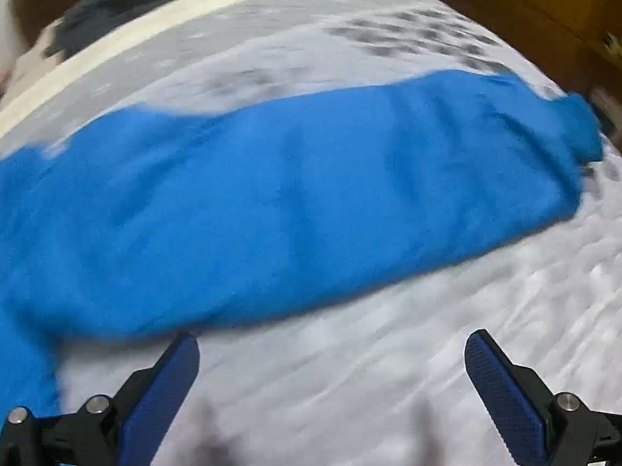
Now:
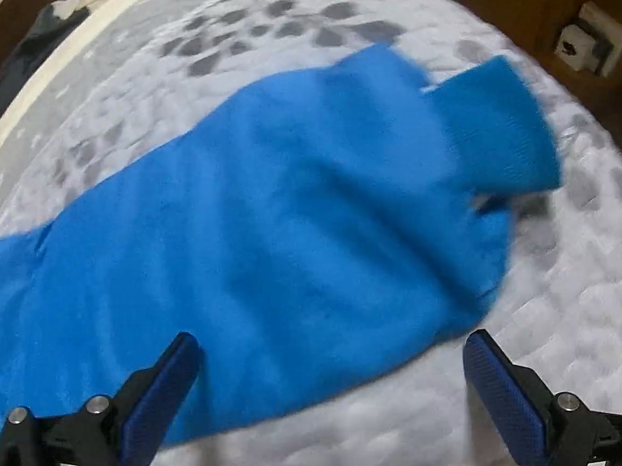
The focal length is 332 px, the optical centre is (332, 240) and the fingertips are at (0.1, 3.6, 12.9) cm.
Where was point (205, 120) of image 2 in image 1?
[404, 81]
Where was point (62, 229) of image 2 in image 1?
[245, 120]
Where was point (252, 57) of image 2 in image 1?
[421, 58]
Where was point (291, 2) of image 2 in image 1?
[435, 33]
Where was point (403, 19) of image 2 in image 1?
[510, 66]
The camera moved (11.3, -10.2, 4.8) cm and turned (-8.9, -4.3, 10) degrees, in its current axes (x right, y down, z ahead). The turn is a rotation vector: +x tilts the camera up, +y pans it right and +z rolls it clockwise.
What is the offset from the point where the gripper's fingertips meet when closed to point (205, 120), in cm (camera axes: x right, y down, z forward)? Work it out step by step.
In image 1: (404, 81)
Lens distortion: too large to triangulate
Depth by eye ~ 15.2 cm
Right of the camera ~ -6.4 cm
Down from the camera ~ -6.1 cm
Offset = (right, down, depth) - fingertips = (-6.4, -6.1, 15.2) - (0.1, 3.6, 12.9) = (-6.5, -9.7, 2.3) cm
If I closed now, would that point be between the fingertips? no
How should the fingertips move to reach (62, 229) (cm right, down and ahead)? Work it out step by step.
In image 1: (245, 120)
Lens distortion: too large to triangulate
Depth by eye ~ 15.8 cm
Right of the camera ~ -17.1 cm
Down from the camera ~ -0.7 cm
Offset = (right, down, depth) - fingertips = (-17.1, -0.7, 15.8) - (0.1, 3.6, 12.9) = (-17.2, -4.3, 2.9) cm
If I closed now, would that point be between the fingertips? no
